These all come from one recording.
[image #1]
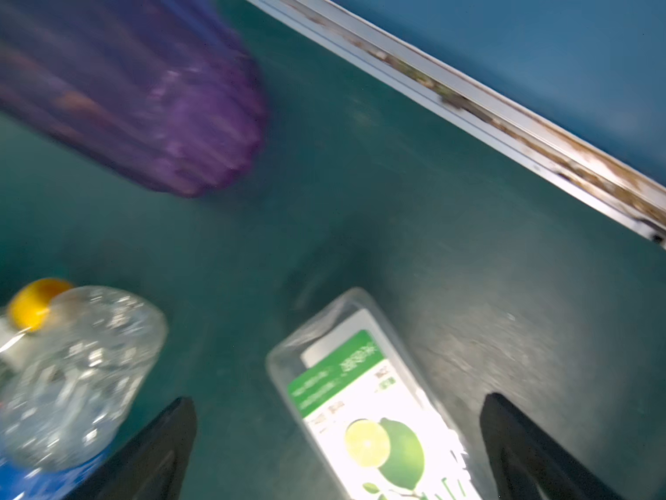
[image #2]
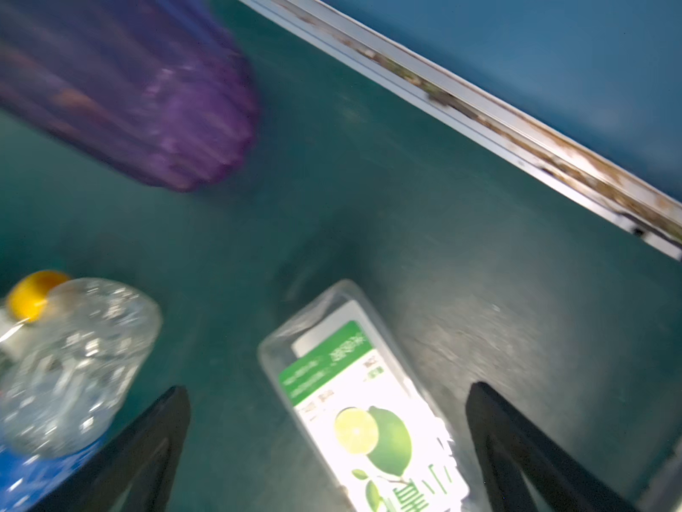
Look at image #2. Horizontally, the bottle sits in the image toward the left.
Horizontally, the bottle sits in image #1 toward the left.
